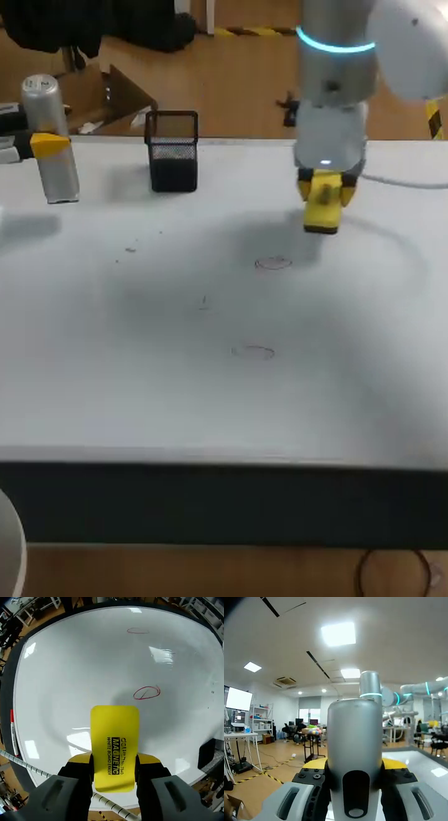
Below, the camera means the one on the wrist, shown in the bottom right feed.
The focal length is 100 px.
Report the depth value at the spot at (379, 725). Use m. approximately 0.078 m
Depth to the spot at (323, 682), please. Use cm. approximately 428.9 cm
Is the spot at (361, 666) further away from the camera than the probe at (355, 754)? yes
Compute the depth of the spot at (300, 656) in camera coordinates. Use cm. approximately 241.9 cm
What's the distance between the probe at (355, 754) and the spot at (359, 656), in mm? approximately 2767 mm
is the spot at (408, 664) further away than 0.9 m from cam yes
